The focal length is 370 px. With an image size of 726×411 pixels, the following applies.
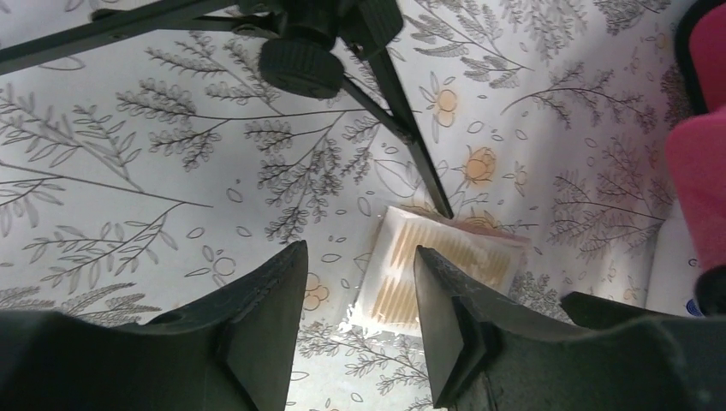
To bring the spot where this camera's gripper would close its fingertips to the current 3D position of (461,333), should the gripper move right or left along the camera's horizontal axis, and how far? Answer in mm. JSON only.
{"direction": "right", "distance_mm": 23}

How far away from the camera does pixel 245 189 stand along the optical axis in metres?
0.149

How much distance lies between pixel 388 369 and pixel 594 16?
0.737ft

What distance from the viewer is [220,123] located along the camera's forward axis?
141 millimetres

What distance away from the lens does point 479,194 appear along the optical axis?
0.635ft

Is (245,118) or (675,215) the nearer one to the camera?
(245,118)

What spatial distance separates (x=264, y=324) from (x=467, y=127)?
14.1 cm

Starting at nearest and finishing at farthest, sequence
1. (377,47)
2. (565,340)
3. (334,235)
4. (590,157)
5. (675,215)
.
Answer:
(565,340), (377,47), (334,235), (590,157), (675,215)

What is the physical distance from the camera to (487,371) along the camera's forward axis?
0.063m

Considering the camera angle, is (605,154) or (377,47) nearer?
(377,47)

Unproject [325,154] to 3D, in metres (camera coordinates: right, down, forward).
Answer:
(-0.017, -0.024, 0.159)

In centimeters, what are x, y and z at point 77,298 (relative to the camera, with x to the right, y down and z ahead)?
(-10.4, 3.2, 13.2)

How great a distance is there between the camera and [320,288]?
168 mm

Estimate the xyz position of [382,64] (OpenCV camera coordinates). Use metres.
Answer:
(0.005, -0.042, 0.106)

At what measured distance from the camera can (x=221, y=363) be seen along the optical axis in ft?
0.199

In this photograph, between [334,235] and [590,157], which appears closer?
[334,235]

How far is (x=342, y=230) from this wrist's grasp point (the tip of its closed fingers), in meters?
0.022

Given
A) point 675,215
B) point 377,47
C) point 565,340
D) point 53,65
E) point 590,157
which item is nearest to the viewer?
point 565,340

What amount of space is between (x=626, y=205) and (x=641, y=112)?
0.060 m

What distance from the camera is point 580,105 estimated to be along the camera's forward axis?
21.1cm

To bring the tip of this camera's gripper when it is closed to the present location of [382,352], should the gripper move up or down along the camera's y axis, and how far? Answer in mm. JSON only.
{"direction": "down", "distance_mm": 54}

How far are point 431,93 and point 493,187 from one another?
0.061 metres

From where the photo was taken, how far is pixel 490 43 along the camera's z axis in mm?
181

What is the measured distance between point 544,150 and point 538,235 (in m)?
0.049

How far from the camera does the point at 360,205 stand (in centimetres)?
16.9

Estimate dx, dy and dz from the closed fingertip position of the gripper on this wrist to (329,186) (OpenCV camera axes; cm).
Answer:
(-1.3, -2.9, 1.2)

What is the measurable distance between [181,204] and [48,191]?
41mm
